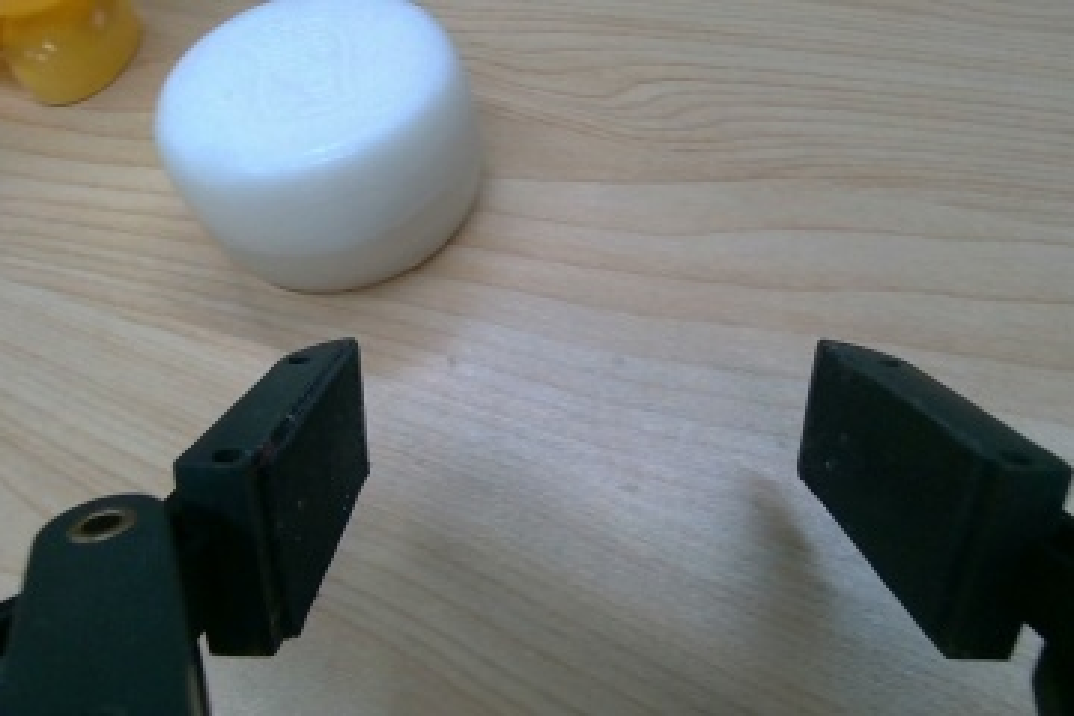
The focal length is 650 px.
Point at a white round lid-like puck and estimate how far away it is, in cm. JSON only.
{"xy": [317, 138], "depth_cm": 11.8}
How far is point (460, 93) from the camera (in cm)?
13.0
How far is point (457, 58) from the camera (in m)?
0.132
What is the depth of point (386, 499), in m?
0.118
